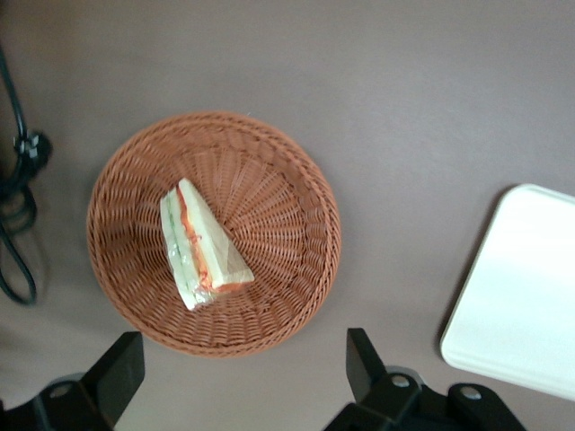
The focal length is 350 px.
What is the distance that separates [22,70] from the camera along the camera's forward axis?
1.354 ft

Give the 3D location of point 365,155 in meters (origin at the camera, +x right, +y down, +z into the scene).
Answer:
(0.094, -0.080, 0.434)

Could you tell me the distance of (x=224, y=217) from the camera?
432 mm

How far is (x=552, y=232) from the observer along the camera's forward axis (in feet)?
1.478

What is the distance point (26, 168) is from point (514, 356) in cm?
68.8

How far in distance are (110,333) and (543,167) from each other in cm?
61.5

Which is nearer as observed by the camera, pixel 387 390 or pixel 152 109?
pixel 387 390

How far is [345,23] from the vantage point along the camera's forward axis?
404 millimetres

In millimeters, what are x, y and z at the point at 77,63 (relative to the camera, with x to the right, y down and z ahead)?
(-252, -187, 412)

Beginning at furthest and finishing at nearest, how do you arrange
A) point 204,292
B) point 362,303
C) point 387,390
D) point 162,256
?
point 362,303 → point 162,256 → point 204,292 → point 387,390

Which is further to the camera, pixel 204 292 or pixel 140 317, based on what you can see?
pixel 140 317

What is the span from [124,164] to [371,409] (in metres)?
0.380

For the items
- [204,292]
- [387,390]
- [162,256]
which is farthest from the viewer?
[162,256]

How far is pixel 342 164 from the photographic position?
436 mm

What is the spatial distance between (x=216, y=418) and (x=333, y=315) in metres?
0.236

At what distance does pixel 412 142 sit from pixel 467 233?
14.1 centimetres

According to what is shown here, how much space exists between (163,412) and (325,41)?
55.3 centimetres

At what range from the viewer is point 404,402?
3.75 inches

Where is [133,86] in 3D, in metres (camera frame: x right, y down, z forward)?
(-0.188, -0.161, 0.417)

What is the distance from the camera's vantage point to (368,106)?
422 millimetres

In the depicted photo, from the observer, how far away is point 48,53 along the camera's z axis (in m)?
0.409

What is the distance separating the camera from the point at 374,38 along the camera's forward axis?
1.334ft

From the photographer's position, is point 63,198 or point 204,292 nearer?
point 204,292
